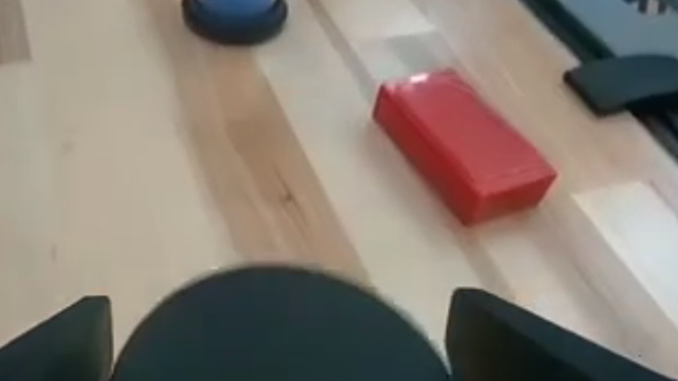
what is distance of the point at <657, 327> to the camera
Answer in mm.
About 239 mm from the camera.
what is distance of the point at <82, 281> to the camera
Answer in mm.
About 207 mm from the camera.
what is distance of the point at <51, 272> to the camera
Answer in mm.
About 207 mm from the camera.
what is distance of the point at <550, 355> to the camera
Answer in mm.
About 85 mm from the camera.
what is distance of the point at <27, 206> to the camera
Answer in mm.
About 222 mm from the camera.
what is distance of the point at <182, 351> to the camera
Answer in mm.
About 92 mm from the camera.
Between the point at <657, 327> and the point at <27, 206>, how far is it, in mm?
I'd say 205 mm.
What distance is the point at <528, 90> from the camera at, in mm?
It's roughly 314 mm from the lens.
